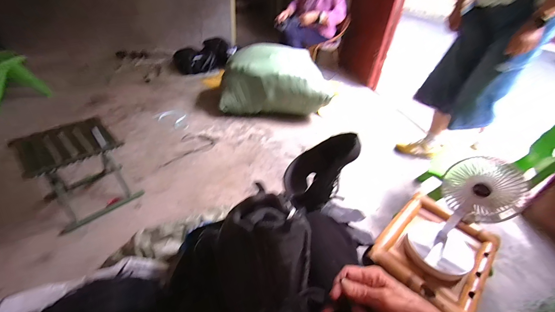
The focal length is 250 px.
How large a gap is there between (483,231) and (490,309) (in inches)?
13.14

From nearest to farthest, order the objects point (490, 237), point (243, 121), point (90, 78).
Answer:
point (490, 237), point (243, 121), point (90, 78)

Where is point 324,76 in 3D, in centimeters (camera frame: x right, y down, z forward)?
(52.0, -87.3, 270.3)

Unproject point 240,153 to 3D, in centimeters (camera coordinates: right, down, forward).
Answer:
(-21.3, -1.7, 142.9)

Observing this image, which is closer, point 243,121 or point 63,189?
point 63,189

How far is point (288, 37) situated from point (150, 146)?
1.590 metres

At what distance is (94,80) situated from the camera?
2.063m

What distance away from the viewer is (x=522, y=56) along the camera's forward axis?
3.413 ft

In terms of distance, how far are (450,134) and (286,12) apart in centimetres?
171.5

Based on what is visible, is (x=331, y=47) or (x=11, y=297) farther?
(x=331, y=47)

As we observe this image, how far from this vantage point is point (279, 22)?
2259 millimetres

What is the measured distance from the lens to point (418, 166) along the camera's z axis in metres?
1.527

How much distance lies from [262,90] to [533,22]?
1306mm

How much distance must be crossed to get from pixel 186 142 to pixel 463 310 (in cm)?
142.7

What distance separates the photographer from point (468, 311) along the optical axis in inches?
23.07

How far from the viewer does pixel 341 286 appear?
1.117 feet

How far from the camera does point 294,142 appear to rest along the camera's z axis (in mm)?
1596

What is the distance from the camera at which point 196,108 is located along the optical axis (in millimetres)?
1780

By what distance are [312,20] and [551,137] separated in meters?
1.766

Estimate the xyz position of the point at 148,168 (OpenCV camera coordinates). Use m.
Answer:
(-0.666, 0.067, 1.271)

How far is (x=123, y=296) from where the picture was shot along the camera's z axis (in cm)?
67.3

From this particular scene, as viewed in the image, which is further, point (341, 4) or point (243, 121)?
point (341, 4)

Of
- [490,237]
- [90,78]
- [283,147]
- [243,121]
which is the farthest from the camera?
[90,78]
